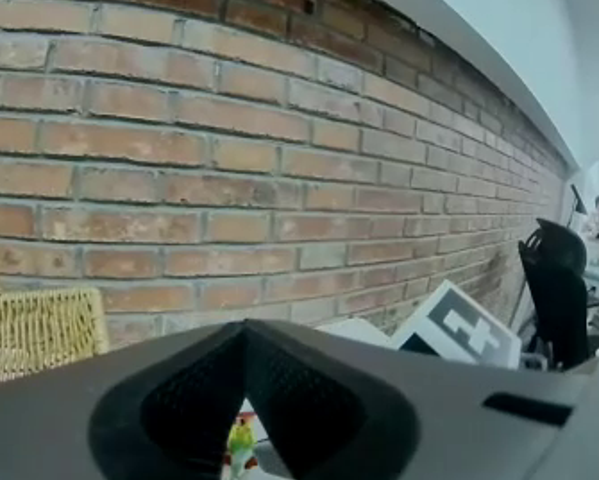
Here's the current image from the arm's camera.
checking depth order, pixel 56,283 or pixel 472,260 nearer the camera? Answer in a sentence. Pixel 56,283 is the nearer one.
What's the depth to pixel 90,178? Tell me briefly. Around 287 millimeters.
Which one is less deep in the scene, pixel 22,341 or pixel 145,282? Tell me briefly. Going with pixel 22,341.
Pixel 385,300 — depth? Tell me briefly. Roughly 708 millimeters.
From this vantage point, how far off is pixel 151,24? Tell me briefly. 263 millimeters.
